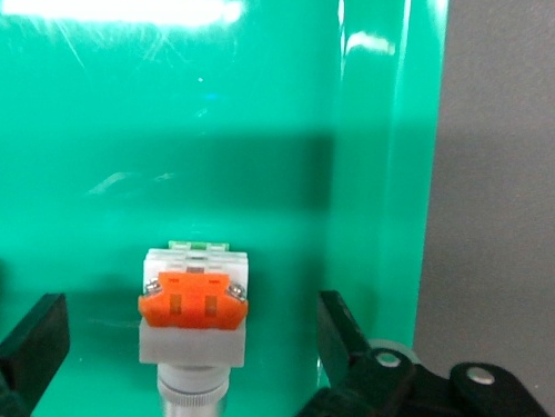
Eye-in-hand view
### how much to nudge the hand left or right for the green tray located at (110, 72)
About 3.1 centimeters to the left, I think.

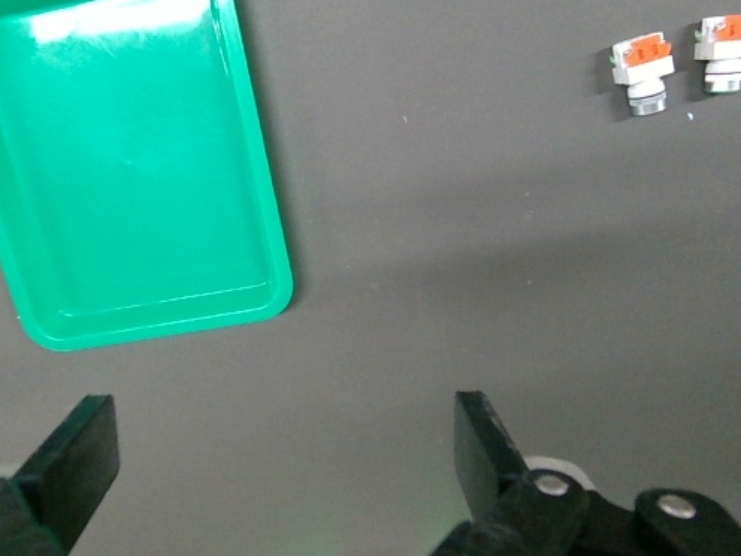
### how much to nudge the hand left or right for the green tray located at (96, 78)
About 19.3 centimeters to the left, I think.

